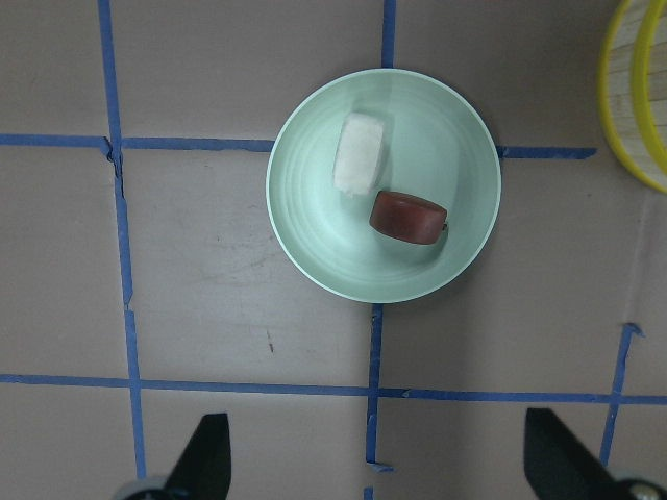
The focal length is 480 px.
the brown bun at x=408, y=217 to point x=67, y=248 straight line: 32.0 cm
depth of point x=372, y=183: 39.4 cm
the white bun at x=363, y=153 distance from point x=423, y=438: 29.8 cm
